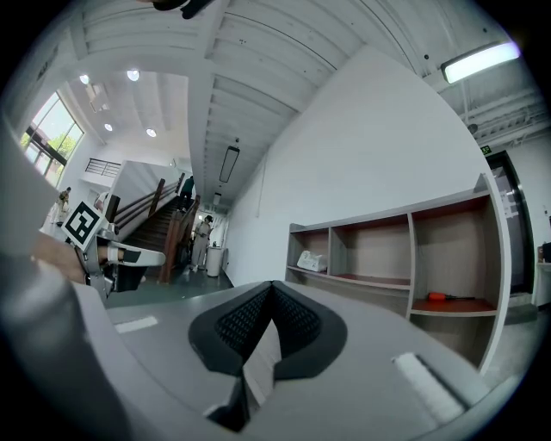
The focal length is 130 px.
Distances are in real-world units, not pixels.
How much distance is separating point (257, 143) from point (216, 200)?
2.513 metres

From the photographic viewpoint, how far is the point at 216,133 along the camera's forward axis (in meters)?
1.847

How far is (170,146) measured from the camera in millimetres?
4350

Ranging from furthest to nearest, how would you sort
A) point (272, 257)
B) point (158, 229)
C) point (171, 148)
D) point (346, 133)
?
point (171, 148) → point (158, 229) → point (272, 257) → point (346, 133)

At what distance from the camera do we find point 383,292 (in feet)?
1.236

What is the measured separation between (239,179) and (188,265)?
116.76 inches

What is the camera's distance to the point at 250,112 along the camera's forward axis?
149.9 centimetres

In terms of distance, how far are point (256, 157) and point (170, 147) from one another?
5143mm

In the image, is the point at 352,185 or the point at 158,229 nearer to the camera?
the point at 352,185

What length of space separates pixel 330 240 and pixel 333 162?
54.9cm

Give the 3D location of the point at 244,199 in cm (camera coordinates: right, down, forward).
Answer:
(-69.6, -44.7, 286.9)

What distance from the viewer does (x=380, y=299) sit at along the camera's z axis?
37.6 centimetres

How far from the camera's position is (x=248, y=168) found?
277.6 cm

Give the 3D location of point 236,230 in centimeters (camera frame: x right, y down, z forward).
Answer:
(-93.0, 26.3, 298.6)

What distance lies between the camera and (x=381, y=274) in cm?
40.9

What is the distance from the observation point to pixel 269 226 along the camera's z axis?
4.728 feet

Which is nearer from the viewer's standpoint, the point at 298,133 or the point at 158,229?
the point at 298,133

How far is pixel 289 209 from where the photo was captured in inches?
44.61

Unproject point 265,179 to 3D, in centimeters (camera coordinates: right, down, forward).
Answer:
(-15.4, -59.5, 190.0)

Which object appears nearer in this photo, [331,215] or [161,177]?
[331,215]

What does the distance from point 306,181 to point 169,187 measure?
5658 millimetres

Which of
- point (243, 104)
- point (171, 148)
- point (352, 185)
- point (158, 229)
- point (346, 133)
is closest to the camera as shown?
point (352, 185)

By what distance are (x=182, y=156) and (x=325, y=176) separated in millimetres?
7038
